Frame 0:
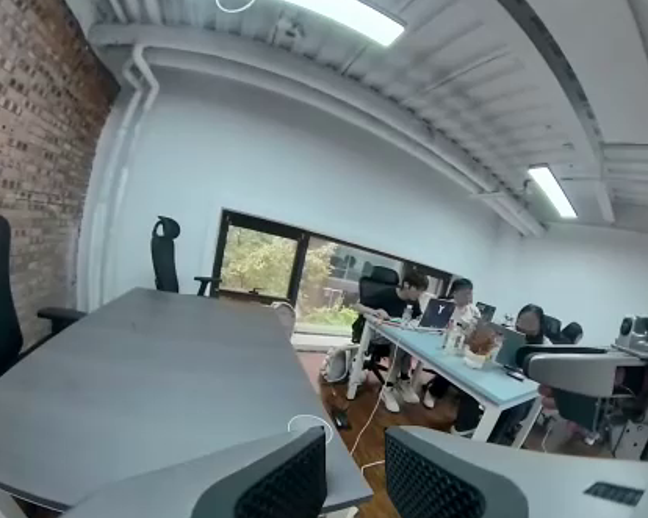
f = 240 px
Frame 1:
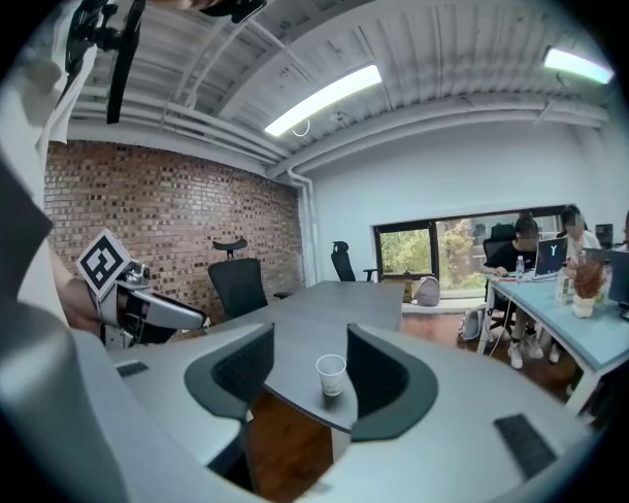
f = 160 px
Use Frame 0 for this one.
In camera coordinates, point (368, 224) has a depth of 2.84 m.
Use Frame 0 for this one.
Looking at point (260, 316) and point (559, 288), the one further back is point (559, 288).
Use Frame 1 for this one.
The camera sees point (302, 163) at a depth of 2.25 m.
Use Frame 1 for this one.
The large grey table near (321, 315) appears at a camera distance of 0.80 m.
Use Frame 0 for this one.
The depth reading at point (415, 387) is 1.78 m.
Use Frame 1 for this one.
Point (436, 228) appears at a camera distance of 1.94 m.
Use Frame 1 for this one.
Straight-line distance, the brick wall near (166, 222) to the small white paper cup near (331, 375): 1.91 m.
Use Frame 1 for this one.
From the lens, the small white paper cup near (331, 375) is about 0.30 m away.
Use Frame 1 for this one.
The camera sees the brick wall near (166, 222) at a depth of 1.22 m.
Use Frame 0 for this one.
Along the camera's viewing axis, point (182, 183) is 2.08 m out.
